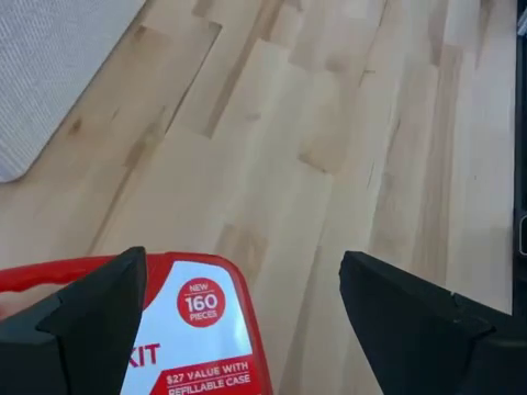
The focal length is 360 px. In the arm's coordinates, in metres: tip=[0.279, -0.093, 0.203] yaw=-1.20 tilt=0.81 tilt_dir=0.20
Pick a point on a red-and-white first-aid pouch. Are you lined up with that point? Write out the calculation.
Red-and-white first-aid pouch: at (188, 313)
Where the gripper would land if lowered straight down: (191, 318)
Gap right in the image ≈ -0.002 m
Gap up in the image ≈ 0.004 m
Image right, in the arm's axes = (cos(yaw), sin(yaw)) = (cos(-1.20), sin(-1.20)) = (0.362, -0.932)
Image up, in the arm's axes = (-sin(yaw), cos(yaw)) = (0.932, 0.362)
Move = gap right × image right + gap up × image up = -0.002 × (0.362, -0.932) + 0.004 × (0.932, 0.362) = (0.003, 0.003) m
Goal = tip + move = (0.279, -0.093) + (0.003, 0.003) = (0.282, -0.090) m
Distance to move = √(0.003² + 0.003²) = 0.004 m
Lined up (within 0.02 m)? 0.004 < 0.02, so yes
